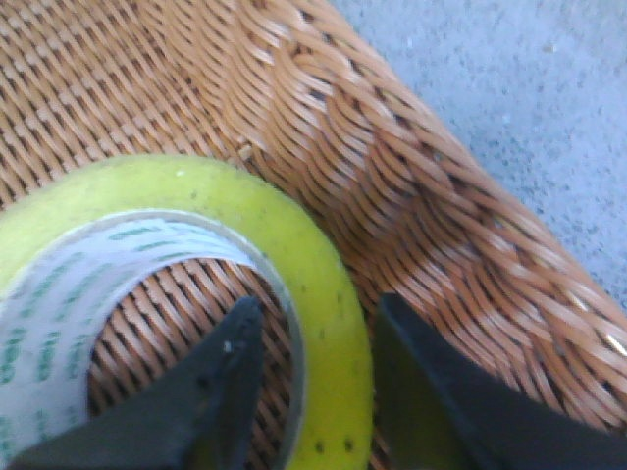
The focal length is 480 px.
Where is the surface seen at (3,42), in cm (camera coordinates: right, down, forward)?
(-13.1, -8.1, 20.4)

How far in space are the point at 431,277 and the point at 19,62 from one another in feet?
0.61

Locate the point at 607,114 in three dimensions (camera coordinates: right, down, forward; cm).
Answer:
(11.7, -4.8, 19.3)

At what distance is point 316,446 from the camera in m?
0.11

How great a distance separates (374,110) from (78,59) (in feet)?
0.46

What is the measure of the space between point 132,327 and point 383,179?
0.10 m

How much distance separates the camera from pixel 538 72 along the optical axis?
0.655 feet

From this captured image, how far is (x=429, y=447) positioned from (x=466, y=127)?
0.14 metres

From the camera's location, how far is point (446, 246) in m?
0.13

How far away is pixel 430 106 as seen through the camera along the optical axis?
19.9 centimetres

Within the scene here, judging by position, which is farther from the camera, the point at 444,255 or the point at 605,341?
the point at 444,255

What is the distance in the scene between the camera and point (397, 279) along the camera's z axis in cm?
15.5

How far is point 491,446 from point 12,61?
0.749 feet

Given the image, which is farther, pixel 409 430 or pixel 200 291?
pixel 200 291

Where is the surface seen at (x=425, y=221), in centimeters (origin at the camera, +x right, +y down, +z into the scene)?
(3.1, -0.4, 13.4)

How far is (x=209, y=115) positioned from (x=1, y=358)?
4.38 inches

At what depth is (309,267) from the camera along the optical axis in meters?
0.12

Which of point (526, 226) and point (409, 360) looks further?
point (526, 226)

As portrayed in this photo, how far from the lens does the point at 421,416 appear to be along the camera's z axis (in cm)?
8.9

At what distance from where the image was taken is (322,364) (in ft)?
0.36

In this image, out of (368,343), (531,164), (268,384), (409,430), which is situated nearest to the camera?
(409,430)

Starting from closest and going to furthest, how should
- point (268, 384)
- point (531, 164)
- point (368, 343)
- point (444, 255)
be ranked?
point (368, 343), point (444, 255), point (268, 384), point (531, 164)

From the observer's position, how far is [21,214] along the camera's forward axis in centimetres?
12.8
